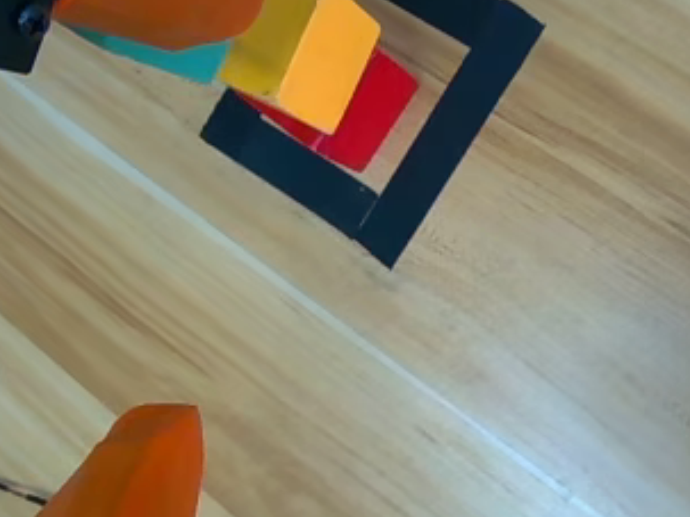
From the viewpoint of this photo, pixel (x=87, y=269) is 398 millimeters away.
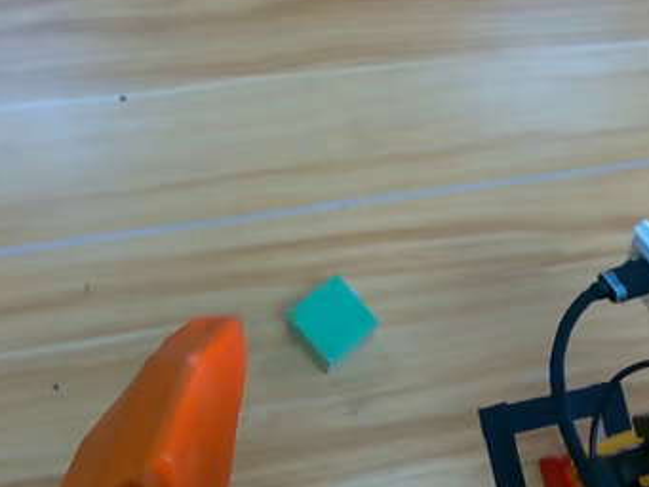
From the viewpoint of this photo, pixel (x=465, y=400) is 478 millimeters away.
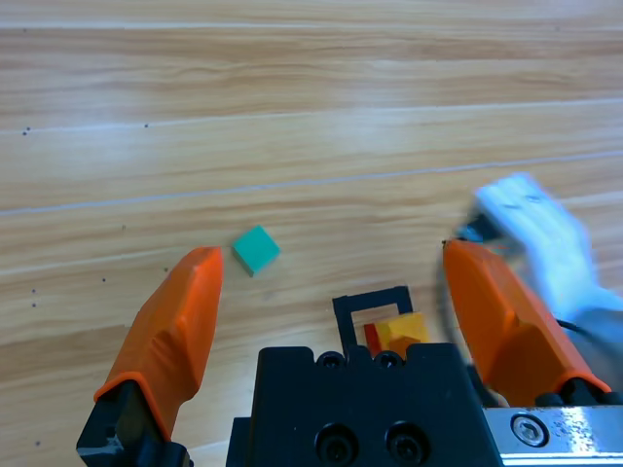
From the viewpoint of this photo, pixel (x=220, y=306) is 443 millimeters away.
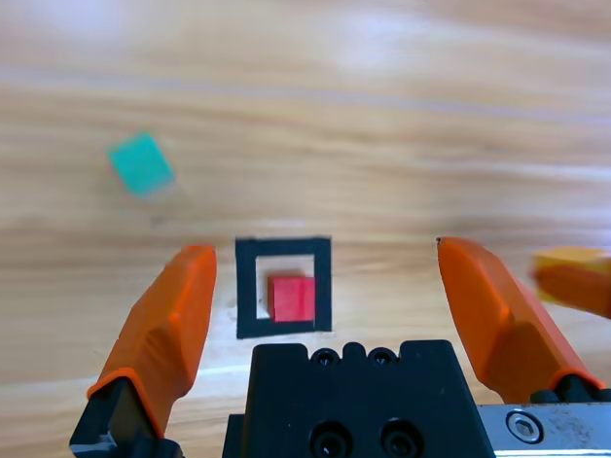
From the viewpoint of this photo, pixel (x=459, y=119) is 463 millimeters away.
